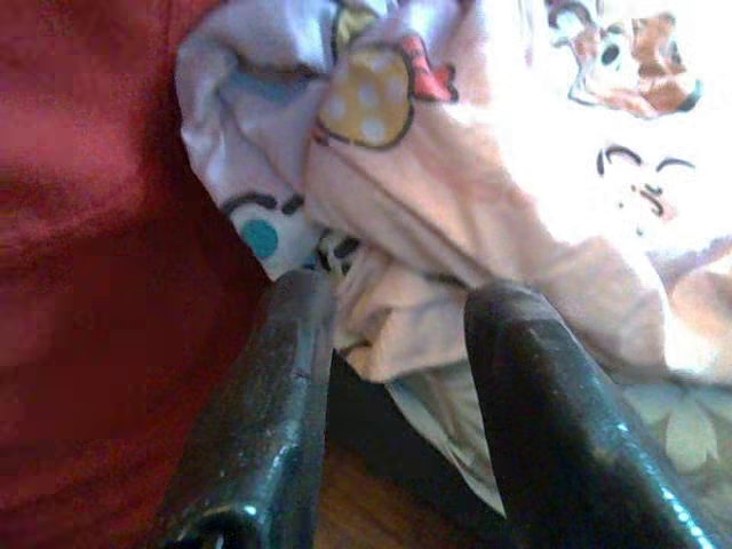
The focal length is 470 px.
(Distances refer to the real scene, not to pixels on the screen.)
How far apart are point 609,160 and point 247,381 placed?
0.350m

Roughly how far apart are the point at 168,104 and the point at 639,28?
47.5cm

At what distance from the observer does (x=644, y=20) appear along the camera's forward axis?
1.579ft

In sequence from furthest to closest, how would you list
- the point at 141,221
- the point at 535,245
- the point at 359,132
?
the point at 141,221
the point at 359,132
the point at 535,245

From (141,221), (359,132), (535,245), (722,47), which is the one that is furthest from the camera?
(722,47)

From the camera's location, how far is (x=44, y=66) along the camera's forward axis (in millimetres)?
196

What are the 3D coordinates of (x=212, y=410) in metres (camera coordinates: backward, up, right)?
(-0.062, -0.018, -0.021)

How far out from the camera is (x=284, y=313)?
0.248 ft

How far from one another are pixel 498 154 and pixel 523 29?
168mm

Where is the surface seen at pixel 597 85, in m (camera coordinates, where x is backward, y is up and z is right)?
(-0.400, 0.168, 0.207)

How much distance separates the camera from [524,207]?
217 millimetres

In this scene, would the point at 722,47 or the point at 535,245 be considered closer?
the point at 535,245

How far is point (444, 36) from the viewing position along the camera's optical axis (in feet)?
0.860

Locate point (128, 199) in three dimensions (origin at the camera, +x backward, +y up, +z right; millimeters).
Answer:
(-278, 46, -143)

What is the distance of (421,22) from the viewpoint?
271 mm

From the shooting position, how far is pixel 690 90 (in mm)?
421

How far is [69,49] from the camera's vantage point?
20.3 cm

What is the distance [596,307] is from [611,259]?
25 mm

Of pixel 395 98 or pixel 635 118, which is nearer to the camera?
pixel 395 98

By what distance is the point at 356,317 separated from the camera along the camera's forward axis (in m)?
0.302

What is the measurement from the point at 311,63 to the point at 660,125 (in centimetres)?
29.6

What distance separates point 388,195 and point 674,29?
17.85 inches

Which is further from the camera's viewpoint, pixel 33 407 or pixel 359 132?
pixel 33 407
